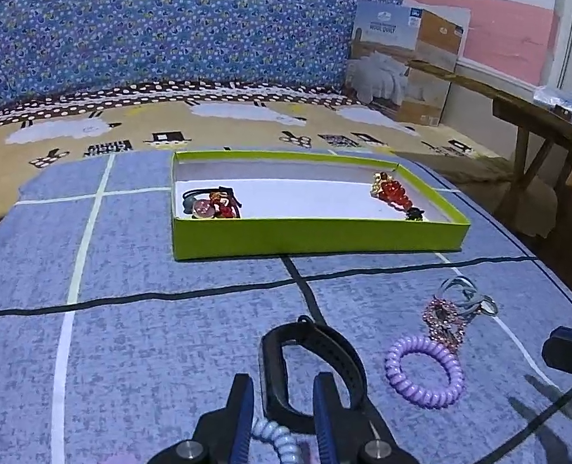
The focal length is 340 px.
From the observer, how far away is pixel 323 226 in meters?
0.262

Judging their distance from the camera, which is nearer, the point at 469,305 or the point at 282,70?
the point at 469,305

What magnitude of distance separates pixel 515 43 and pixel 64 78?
1.820 metres

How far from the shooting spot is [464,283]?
27.0 centimetres

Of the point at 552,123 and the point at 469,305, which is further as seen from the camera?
the point at 552,123

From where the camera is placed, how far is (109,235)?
0.259m

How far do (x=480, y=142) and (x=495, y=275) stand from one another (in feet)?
4.191

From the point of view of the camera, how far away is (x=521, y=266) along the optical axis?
0.326 metres

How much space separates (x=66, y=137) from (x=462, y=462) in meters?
0.913

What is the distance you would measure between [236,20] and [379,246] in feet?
4.400

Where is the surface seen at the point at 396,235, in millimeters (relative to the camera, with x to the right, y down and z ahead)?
(95, 1, 288)

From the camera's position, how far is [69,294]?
19.5cm

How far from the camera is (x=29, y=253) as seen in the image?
223 mm

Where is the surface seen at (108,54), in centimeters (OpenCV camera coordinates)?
(-67.1, -72.8, 109.1)

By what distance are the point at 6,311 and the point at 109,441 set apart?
12.4 centimetres

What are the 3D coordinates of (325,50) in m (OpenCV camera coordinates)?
(0.184, -0.869, 1.461)

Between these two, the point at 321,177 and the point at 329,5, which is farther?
the point at 329,5

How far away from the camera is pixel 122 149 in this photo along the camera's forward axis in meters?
0.628

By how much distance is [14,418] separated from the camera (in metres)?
0.111

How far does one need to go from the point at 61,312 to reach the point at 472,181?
2.946ft

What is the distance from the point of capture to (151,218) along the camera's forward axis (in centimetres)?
29.1

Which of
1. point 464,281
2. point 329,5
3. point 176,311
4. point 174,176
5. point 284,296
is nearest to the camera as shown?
point 176,311

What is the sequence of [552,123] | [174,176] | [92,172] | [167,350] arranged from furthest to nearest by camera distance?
[552,123] > [92,172] > [174,176] > [167,350]
